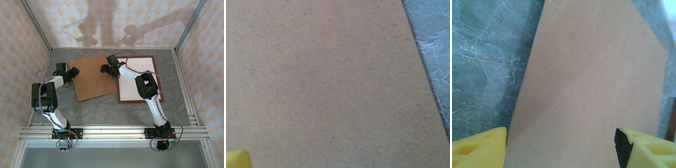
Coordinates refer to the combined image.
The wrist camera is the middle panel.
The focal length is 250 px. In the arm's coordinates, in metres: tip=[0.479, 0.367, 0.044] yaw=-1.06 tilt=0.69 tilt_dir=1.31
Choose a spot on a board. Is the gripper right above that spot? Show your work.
Board: at (274, 42)
Going straight down, the gripper lands at: (377, 147)
Error right in the image ≈ -0.059 m
Error up in the image ≈ 0.049 m
Image right, in the arm's axes = (cos(yaw), sin(yaw)) = (cos(-1.06), sin(-1.06)) = (0.489, -0.872)
Image up, in the arm's axes = (-sin(yaw), cos(yaw)) = (0.872, 0.489)
Move = error right × image right + error up × image up = -0.059 × (0.489, -0.872) + 0.049 × (0.872, 0.489) = (0.014, 0.075) m
Goal = tip + move = (0.479, 0.367) + (0.014, 0.075) = (0.493, 0.442) m
Distance to move = √(0.014² + 0.075²) = 0.076 m
Lined up (within 0.02 m)? 0.076 ≥ 0.02, so no
